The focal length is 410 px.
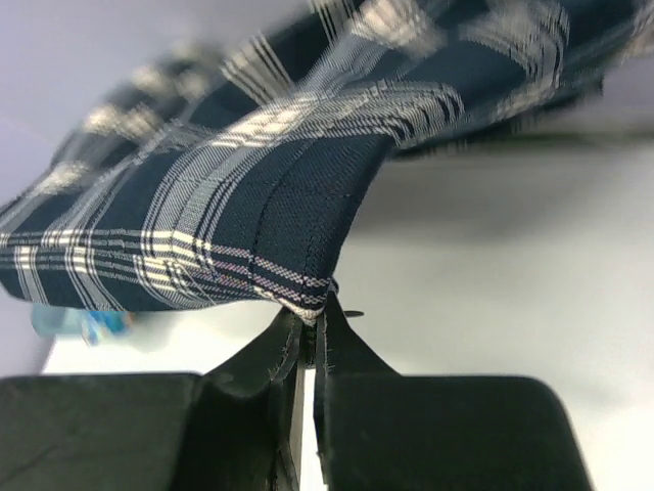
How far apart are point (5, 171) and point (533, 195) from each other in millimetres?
935

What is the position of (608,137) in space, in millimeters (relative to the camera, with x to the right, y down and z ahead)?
(291, -115, 415)

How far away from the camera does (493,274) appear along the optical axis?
42.1 centimetres

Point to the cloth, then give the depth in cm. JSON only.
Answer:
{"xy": [235, 215], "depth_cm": 13.0}

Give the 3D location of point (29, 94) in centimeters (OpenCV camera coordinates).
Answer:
(-47.2, -24.2, 62.8)

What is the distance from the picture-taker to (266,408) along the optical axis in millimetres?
45

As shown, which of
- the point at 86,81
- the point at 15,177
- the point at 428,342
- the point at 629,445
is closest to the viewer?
the point at 629,445

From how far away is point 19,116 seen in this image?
0.71 m

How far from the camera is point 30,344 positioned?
33.35 inches

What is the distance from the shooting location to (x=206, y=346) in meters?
0.59

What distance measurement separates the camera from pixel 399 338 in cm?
44.8

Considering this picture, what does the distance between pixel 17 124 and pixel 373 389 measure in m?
0.95

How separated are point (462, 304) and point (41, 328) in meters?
0.75

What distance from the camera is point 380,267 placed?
49.2 cm

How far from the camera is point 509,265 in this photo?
416 mm

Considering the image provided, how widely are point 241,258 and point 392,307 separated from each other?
1.180ft

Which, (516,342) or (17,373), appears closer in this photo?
(516,342)

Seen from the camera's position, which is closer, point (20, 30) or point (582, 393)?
point (582, 393)
